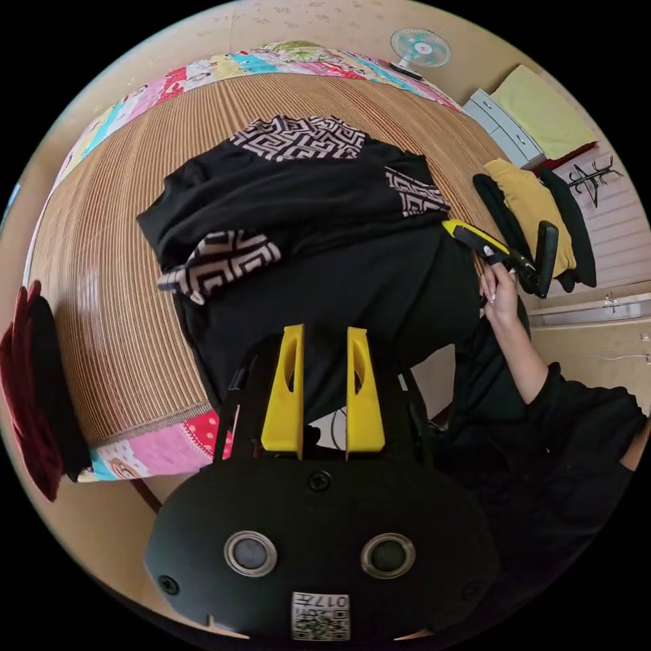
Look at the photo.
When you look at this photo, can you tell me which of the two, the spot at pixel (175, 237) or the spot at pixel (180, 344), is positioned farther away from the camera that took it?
The spot at pixel (180, 344).
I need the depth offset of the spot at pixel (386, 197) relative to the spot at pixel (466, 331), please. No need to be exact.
-0.06 m.
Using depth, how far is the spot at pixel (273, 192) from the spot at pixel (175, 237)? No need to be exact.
0.13 m.
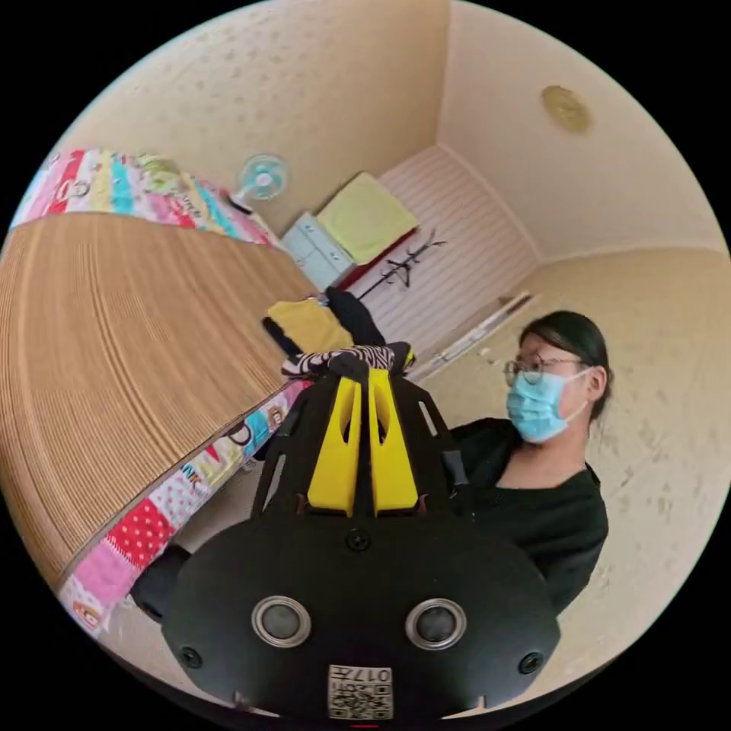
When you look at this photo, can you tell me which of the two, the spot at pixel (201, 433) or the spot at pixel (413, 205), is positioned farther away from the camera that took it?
The spot at pixel (413, 205).
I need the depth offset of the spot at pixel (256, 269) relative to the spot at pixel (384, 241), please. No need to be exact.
-1.37 m.
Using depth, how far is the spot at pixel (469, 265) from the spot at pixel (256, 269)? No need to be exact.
2.68 m.
